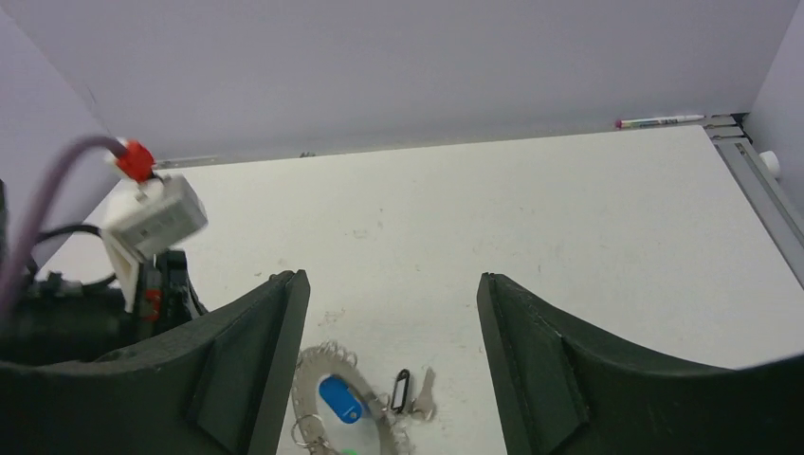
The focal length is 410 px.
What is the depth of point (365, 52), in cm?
66.8
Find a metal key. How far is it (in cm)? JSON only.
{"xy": [423, 412], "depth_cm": 41.6}
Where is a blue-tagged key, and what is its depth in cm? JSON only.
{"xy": [333, 389], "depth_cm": 42.4}
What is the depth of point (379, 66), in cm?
68.4
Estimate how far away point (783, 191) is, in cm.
53.6
